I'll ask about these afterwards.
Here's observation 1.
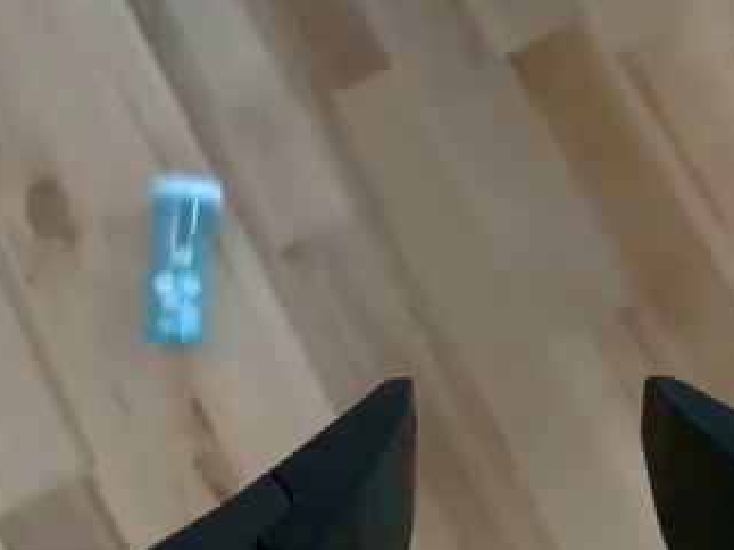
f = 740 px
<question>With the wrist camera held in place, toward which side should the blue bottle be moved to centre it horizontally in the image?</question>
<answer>Right.</answer>
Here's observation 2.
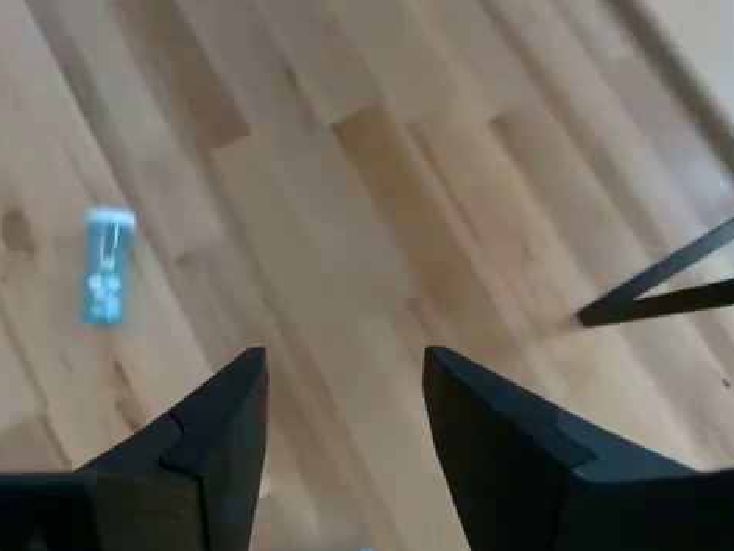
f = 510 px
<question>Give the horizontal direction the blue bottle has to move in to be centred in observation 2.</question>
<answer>Right.</answer>
